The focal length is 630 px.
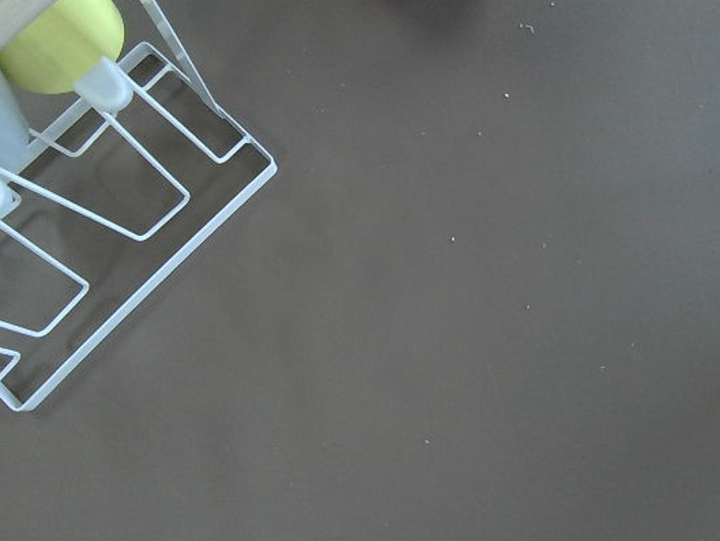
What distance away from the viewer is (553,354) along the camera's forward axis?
0.404 meters

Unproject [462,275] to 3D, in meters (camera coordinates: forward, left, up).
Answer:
(0.417, -0.068, -0.004)

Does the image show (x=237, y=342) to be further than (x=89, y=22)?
Yes

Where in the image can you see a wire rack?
[80, 224]

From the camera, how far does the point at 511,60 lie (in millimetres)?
448

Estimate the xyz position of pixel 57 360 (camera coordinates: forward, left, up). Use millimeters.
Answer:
(416, 196, -58)

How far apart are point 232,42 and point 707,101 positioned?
33.7 cm

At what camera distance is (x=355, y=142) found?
1.442 ft

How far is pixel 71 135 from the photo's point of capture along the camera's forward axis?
446 millimetres

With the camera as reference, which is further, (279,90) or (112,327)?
(279,90)

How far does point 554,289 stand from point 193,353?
23.9 cm

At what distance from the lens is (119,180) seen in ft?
1.442

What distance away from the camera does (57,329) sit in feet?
1.379

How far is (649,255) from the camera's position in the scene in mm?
415

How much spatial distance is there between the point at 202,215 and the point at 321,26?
162 millimetres

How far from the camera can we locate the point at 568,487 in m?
0.386

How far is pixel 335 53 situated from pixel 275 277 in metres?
0.166

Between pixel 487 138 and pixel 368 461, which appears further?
pixel 487 138
